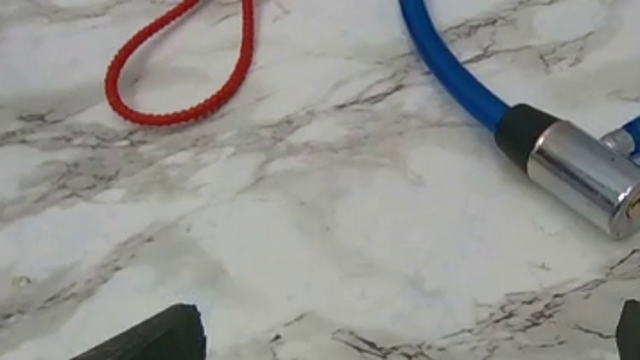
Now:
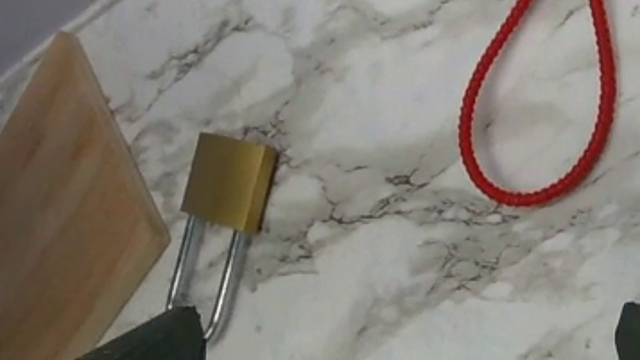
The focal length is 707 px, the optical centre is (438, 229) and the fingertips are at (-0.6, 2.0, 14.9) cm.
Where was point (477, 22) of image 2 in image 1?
[146, 17]
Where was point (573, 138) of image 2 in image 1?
[209, 87]
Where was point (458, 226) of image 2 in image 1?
[83, 150]
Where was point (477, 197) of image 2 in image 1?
[110, 128]
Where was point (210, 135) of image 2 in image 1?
out of view
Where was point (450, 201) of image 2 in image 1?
[82, 132]
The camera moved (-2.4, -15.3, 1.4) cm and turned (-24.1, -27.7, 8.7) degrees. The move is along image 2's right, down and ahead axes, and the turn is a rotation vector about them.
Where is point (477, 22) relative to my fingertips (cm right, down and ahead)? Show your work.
Match in image 1: (146, 17)
Lens distortion: small
Corrected for the turn = (146, 17) rotated by (24.1, 27.7, -8.7) degrees = (426, -309)
Disparity in y = -309 − 22 = -331 px
Pixels from centre = -309 − 229 = -538 px
Depth = (focal length × move down − pixels from centre × move ahead) ÷ disparity = (707 × (-15.3) − (-538) × 1.4) ÷ (-331) = (-10817.1 − (-753.2)) ÷ (-331) = -10063.9 ÷ (-331) = 30.4 cm
Right of the camera = (x − centre x) × depth ÷ focal length = (477 − 438) × 30.4 ÷ 707 = 1.7 cm
Down from the camera = (y − centre y) × depth ÷ focal length = (22 − 229) × 30.4 ÷ 707 = -8.9 cm
Offset = (right, down, depth) − fingertips = (1.7, -8.9, 30.4) − (-0.6, 2.0, 14.9) = (2.3, -10.9, 15.5) cm
Between the fingers? no
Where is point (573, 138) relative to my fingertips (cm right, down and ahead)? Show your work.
Match in image 1: (209, 87)
Lens distortion: small
Corrected for the turn = (209, 87) rotated by (24.1, 27.7, -8.7) degrees = (507, -245)
Disparity in y = -245 − 138 = -383 px
Pixels from centre = -245 − 229 = -474 px
Depth = (focal length × move down − pixels from centre × move ahead) ÷ disparity = (707 × (-15.3) − (-474) × 1.4) ÷ (-383) = (-10817.1 − (-663.6)) ÷ (-383) = -10153.5 ÷ (-383) = 26.5 cm
Right of the camera = (x − centre x) × depth ÷ focal length = (573 − 438) × 26.5 ÷ 707 = 5.1 cm
Down from the camera = (y − centre y) × depth ÷ focal length = (138 − 229) × 26.5 ÷ 707 = -3.4 cm
Offset = (right, down, depth) − fingertips = (5.1, -3.4, 26.5) − (-0.6, 2.0, 14.9) = (5.7, -5.4, 11.6) cm
Between the fingers? no
